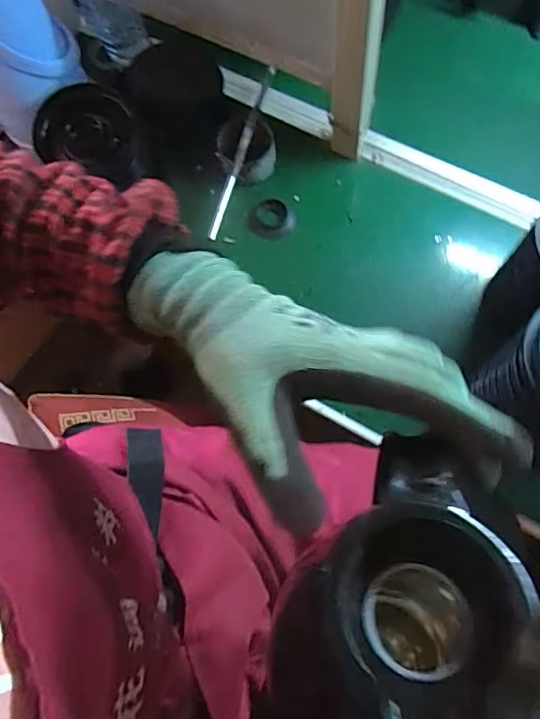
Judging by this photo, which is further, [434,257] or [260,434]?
[434,257]

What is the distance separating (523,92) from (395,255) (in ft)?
1.197

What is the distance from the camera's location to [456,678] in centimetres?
20.6

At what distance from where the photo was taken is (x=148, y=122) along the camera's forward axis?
2.238 ft

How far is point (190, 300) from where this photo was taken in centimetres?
28.8

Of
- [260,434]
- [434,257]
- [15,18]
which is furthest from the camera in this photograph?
[434,257]

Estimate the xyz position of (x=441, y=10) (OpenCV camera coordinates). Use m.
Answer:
(0.252, -0.512, 0.728)

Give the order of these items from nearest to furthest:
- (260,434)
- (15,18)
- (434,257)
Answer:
(260,434), (15,18), (434,257)

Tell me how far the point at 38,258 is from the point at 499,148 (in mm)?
788

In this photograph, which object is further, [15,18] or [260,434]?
[15,18]

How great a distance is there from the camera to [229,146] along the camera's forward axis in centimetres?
70.1

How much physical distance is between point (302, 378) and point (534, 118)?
771 millimetres

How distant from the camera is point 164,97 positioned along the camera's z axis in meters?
0.691

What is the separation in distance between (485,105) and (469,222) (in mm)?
278

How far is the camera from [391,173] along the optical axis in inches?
27.80

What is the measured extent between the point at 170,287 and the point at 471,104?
745mm

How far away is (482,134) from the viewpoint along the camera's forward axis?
2.756 ft

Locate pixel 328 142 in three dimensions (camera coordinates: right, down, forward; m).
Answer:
(0.084, -0.308, 0.717)

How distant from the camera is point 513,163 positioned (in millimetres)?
844

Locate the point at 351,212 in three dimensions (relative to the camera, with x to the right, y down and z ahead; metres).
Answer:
(0.114, -0.206, 0.708)

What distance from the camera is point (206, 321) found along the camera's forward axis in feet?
0.924

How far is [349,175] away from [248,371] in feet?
1.745

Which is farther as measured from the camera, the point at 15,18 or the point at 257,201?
the point at 257,201
